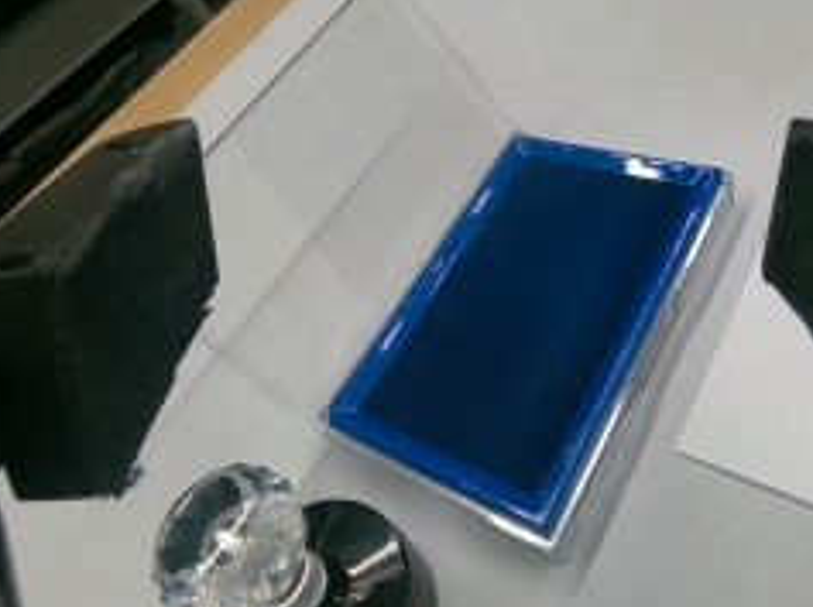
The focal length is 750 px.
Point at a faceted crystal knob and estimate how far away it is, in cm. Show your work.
Location: (238, 570)
Edges: (154, 548), (301, 539)
Size in the image = sqrt((301 - 154)^2 + (548 - 539)^2) = 147 px
Actual size: about 3.2 cm
Depth = focal length * actual size / size in the image = 750 * 3.2 / 147 = 16.3 cm
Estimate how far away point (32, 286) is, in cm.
6.7
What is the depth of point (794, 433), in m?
0.201
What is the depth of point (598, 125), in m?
0.308
